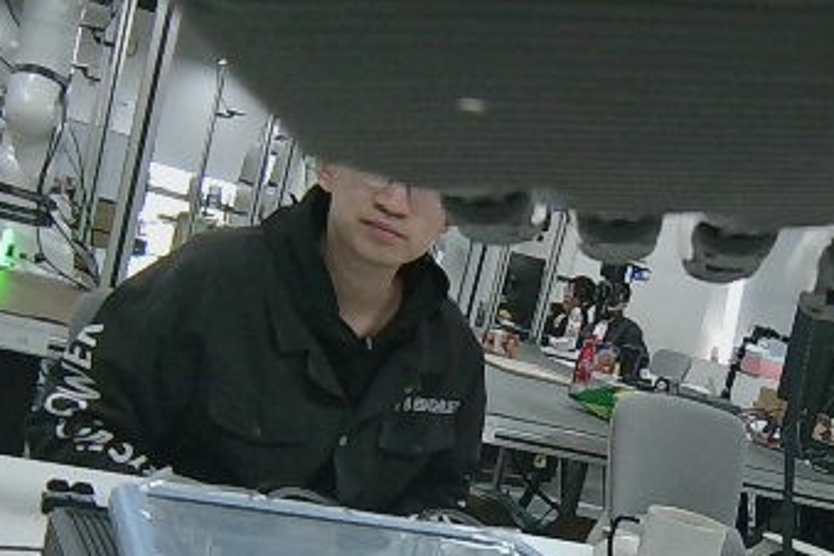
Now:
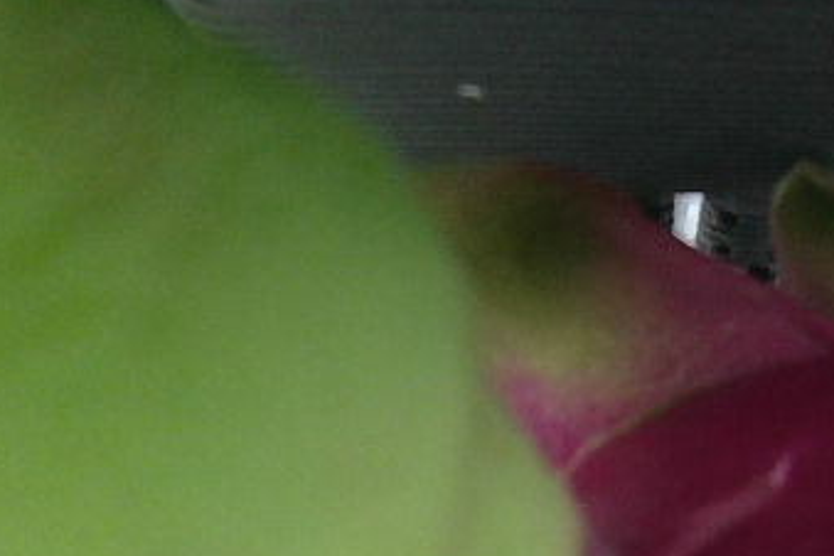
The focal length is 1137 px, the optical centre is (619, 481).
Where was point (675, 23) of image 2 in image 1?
moved
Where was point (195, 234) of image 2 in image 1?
out of view
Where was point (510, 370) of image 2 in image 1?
out of view
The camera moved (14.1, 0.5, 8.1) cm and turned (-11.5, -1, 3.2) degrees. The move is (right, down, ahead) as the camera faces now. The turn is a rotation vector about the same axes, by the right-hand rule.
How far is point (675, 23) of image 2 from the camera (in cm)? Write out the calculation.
Match in image 1: it moved, so can't triangulate
Estimated depth: about 9.0 cm
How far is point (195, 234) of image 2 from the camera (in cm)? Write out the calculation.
Match in image 1: out of view, so can't triangulate
Estimated depth: about 6.2 cm
